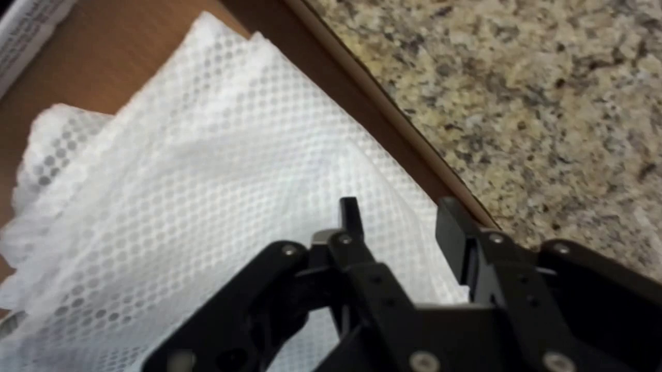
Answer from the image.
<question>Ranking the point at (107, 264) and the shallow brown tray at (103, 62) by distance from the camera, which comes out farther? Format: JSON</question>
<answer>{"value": "shallow brown tray at (103, 62)"}</answer>
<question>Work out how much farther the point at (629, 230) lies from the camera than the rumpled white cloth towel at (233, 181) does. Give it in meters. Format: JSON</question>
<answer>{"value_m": 0.128}</answer>
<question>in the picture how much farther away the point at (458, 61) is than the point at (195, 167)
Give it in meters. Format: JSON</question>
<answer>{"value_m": 0.050}</answer>
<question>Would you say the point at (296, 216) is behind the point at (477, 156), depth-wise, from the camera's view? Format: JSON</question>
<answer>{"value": false}</answer>
